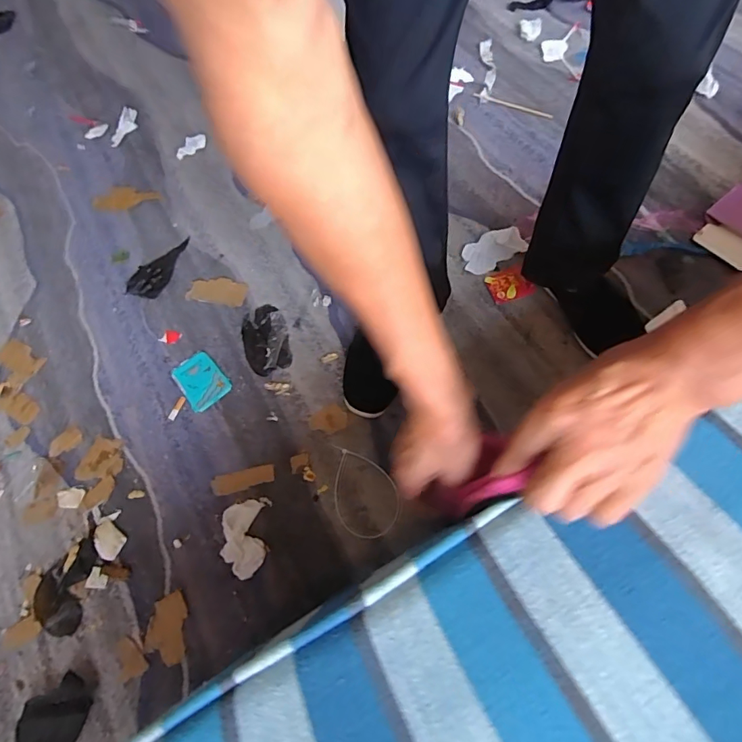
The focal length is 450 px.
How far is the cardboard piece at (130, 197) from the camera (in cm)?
105.4
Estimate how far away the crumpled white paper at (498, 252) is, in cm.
86.1
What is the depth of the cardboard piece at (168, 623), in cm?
63.9
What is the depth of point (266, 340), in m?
0.842
